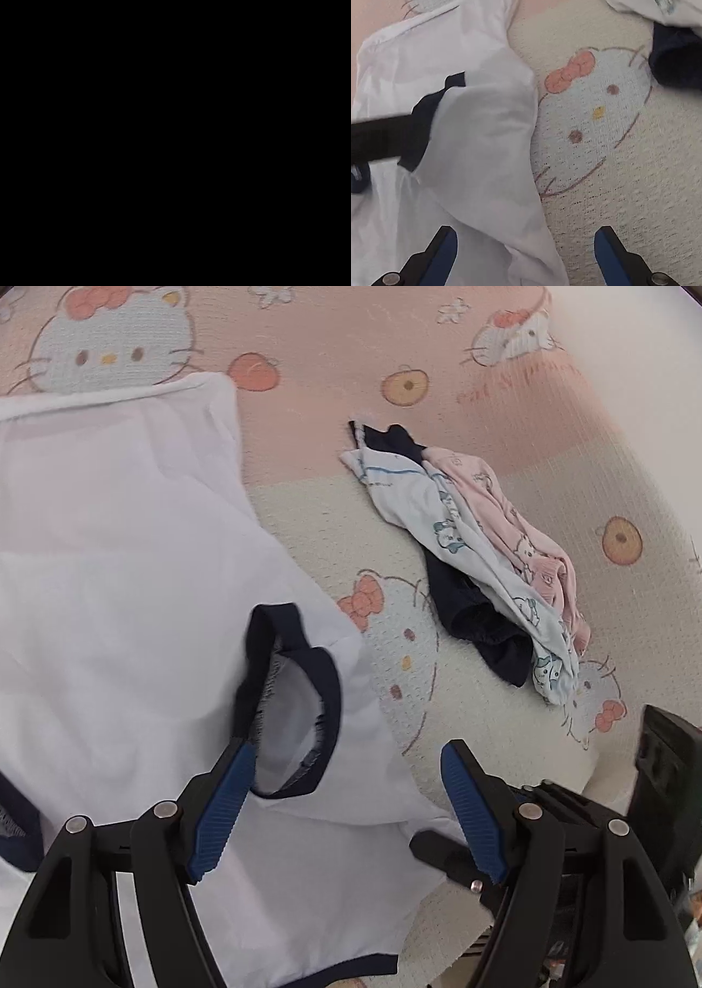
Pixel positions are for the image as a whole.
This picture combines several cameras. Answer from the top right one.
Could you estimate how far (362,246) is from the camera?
20.3cm

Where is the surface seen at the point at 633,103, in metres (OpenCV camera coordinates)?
(0.083, -0.032, 0.179)

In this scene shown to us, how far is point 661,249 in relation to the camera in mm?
122

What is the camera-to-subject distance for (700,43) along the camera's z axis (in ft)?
0.50

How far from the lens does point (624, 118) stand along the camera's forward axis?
17.5 cm

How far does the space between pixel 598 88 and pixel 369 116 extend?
0.31 meters

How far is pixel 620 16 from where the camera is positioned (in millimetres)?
236

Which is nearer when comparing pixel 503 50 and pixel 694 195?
pixel 694 195

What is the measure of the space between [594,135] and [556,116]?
0.04m

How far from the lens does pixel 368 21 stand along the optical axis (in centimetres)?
41.6

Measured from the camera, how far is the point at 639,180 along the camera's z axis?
149mm

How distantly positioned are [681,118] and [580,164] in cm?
8.5

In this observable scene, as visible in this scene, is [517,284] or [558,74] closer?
[517,284]

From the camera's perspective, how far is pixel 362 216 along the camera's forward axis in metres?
0.22

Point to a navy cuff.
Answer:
[433,105]

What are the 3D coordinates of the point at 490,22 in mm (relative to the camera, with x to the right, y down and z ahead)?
(-47, -158, 294)

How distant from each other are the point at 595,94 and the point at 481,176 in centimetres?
11.3

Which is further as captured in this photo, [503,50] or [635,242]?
[503,50]
